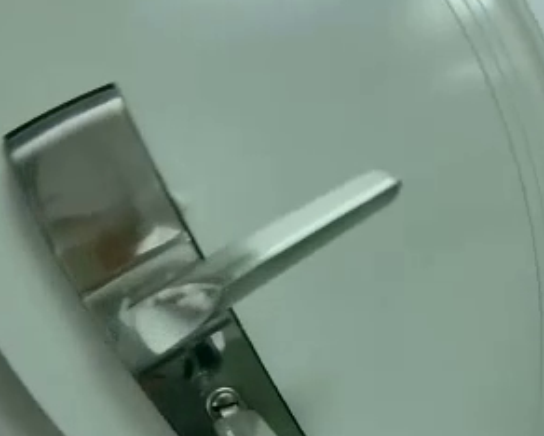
Query: does the spot at (168, 230) sit further than 3 in away from the lens
Result: Yes
Query: Length of the straight line joining the spot at (168, 230) and the spot at (446, 364)?
Result: Approximately 11.0 in
Query: How far is the spot at (446, 364) from me, looking through this camera?
Result: Approximately 9.1 in
